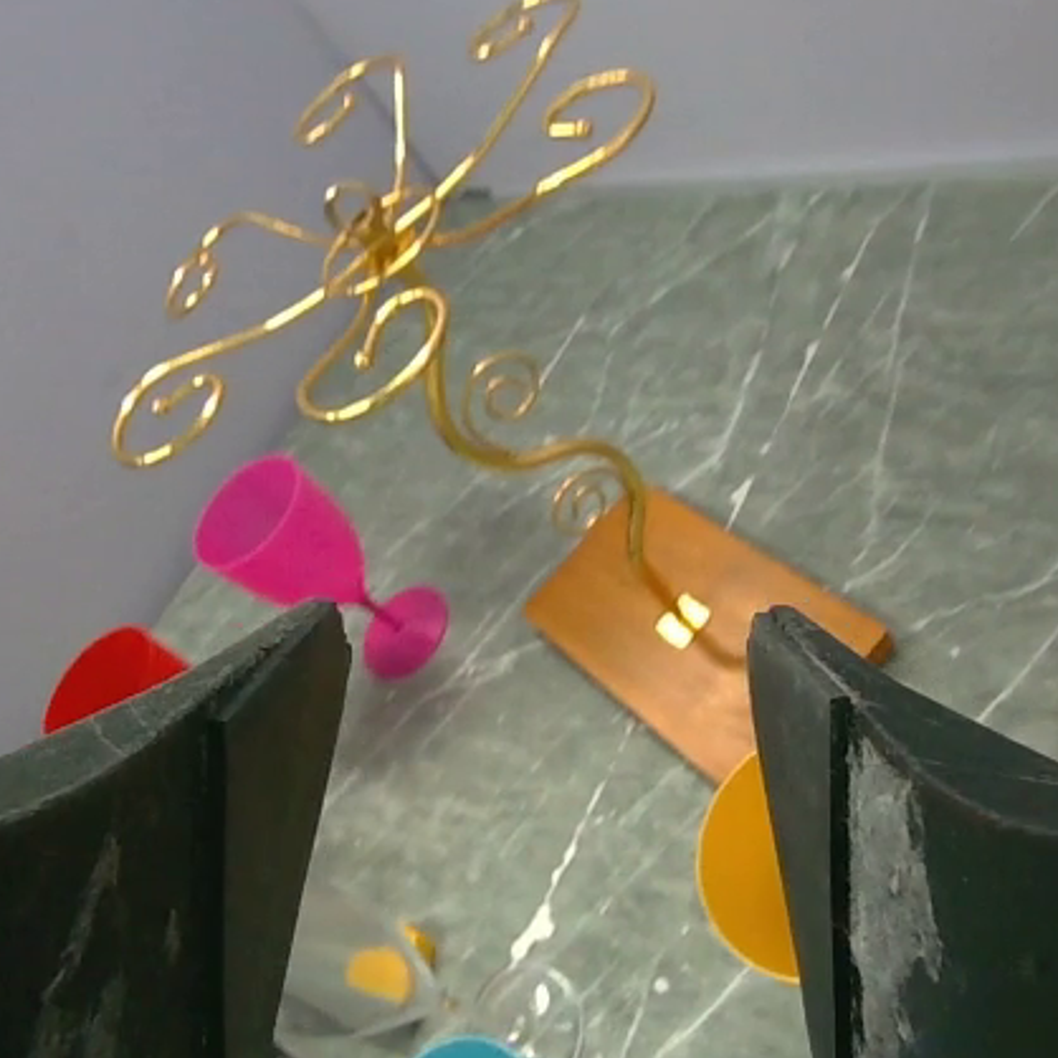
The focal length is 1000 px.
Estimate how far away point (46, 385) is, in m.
0.808
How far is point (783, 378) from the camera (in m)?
0.685
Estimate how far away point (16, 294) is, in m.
0.781
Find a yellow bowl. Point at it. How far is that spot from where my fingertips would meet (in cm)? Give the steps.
Where the fingertips would meet: at (565, 607), depth ≈ 14.9 cm
Yellow bowl: at (737, 869), depth ≈ 35.0 cm
Forward = object depth − fingertip depth = 35.0 − 14.9 = 20.1 cm
Right of the fingertips ≈ 5.7 cm
Down from the fingertips ≈ 11.5 cm
Distance = √(forward² + right² + down²) = √(20.1² + 5.7² + 11.5²) = 23.8 cm
